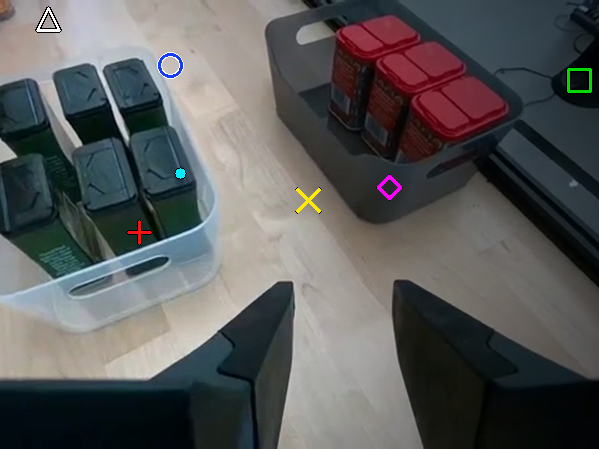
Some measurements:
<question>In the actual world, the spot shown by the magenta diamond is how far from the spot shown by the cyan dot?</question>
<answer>Somewhere around 14.4 centimeters.</answer>
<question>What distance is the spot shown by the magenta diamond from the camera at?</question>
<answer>Around 28.9 centimeters.</answer>
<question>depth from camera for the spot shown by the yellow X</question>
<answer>It's 35.0 centimeters away.</answer>
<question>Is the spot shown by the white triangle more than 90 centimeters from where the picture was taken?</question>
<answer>no</answer>
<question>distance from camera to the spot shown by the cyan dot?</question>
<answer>The depth is 25.0 centimeters.</answer>
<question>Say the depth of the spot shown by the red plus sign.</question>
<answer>About 26.1 centimeters.</answer>
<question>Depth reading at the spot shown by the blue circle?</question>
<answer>44.8 centimeters from the camera.</answer>
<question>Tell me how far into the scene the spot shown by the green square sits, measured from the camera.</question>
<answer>Looks like 178.5 centimeters.</answer>
